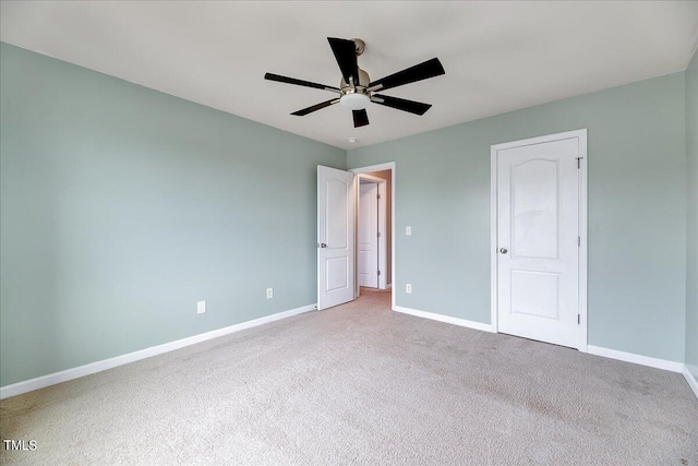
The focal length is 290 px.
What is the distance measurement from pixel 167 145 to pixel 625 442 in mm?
3905

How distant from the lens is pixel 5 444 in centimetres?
155

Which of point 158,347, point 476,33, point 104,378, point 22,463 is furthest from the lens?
point 158,347

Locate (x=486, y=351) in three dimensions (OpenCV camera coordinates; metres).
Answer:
(1.30, 1.12, 2.76)

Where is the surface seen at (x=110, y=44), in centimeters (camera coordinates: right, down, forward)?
(-163, -129, 200)

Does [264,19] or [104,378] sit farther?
[104,378]

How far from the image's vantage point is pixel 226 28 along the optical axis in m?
1.85

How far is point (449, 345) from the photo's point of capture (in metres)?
2.92

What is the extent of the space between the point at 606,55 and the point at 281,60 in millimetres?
2364

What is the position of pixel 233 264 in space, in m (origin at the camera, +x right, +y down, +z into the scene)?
(-1.27, 0.35, 3.24)

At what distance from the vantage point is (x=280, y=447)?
1547 mm

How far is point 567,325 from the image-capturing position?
2836mm

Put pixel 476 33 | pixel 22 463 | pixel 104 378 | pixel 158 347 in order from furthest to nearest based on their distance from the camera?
pixel 158 347 → pixel 104 378 → pixel 476 33 → pixel 22 463

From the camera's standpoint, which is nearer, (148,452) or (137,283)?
(148,452)

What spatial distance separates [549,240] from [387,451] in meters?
2.51

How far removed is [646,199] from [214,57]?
3.64 m

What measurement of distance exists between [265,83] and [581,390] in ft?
11.2

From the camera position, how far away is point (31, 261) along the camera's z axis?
2068 millimetres

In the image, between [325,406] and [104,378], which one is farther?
[104,378]

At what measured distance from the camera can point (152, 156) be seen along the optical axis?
263 cm

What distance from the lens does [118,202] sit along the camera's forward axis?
2.45m

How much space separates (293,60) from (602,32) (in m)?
2.05

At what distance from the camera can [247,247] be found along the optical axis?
11.0 ft
